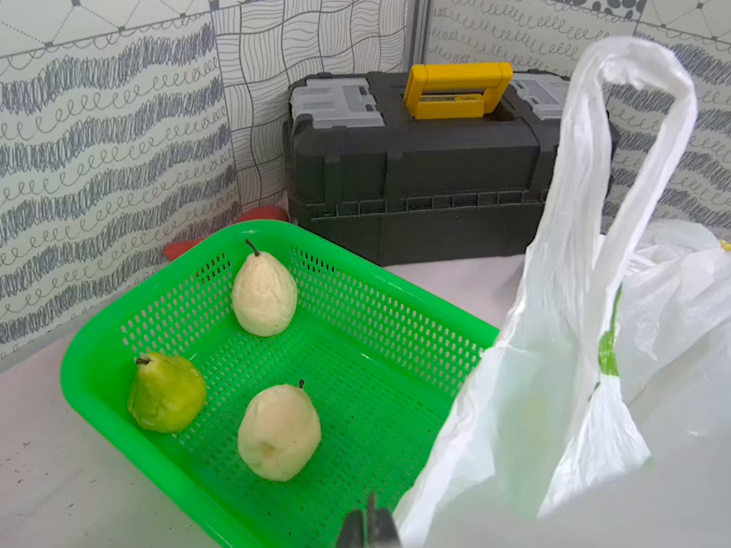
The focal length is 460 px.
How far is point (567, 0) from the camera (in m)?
0.633
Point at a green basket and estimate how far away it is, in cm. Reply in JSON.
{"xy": [362, 378], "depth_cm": 48.9}
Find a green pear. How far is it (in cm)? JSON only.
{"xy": [165, 389], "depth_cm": 39.3}
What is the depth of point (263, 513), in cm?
38.9
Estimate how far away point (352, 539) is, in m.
0.084
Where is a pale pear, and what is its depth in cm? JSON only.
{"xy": [264, 295], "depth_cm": 47.5}
